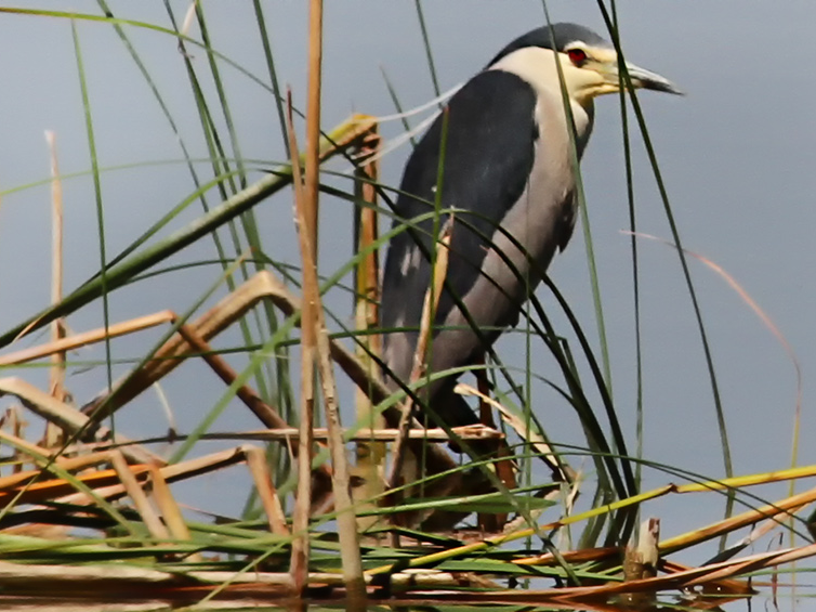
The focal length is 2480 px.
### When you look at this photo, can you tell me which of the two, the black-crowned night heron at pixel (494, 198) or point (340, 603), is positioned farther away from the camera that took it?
The black-crowned night heron at pixel (494, 198) is deeper.

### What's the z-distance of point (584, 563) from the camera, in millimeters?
Roughly 1761 mm from the viewpoint.

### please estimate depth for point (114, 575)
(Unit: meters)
Roughly 1.655 m.

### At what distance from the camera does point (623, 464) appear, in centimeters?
Close to 180.0 cm.

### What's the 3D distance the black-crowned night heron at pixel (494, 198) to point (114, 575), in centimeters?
Somewhere around 99.9 cm.

